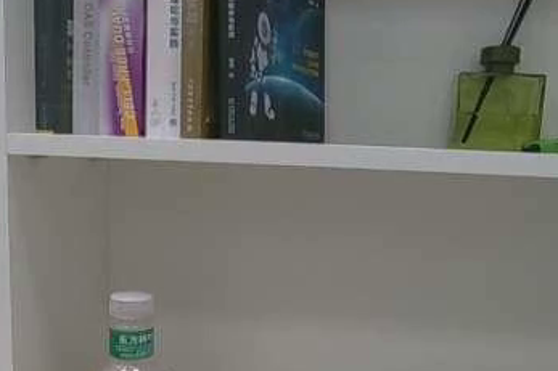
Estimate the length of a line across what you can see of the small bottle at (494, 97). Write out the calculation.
Actual span ≈ 8.8 cm
Edge pixels: (457, 95), (542, 101)
Apparent span = √((542 − 457)² + (101 − 95)²) = 85 px
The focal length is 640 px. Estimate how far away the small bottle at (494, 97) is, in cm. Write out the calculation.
Depth = focal length × actual span / apparent span = 640 × 8.8 / 85 = 66.3 cm
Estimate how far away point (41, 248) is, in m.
0.60
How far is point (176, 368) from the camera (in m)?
0.80
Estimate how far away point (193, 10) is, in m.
0.54
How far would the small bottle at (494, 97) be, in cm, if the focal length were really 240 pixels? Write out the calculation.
Depth = focal length × actual span / apparent span = 240 × 8.8 / 85 = 24.8 cm
